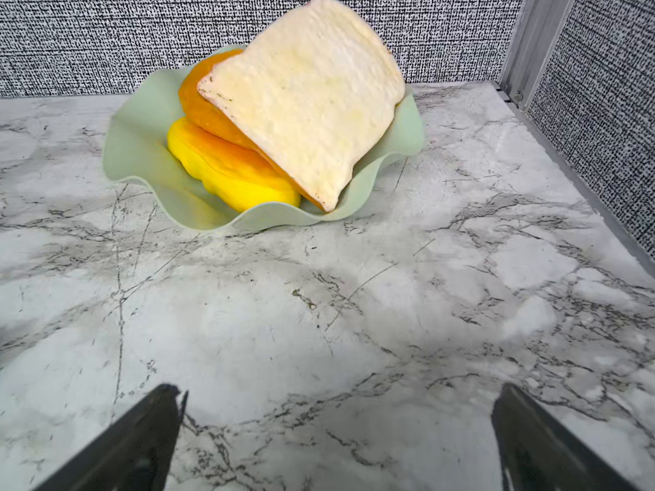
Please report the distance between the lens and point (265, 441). 0.163 m.
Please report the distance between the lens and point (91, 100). 0.397 m.
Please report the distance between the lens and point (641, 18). 0.262 m.
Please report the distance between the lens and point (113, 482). 0.075 m.
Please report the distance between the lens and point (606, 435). 0.157 m.
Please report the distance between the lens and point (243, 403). 0.174 m.
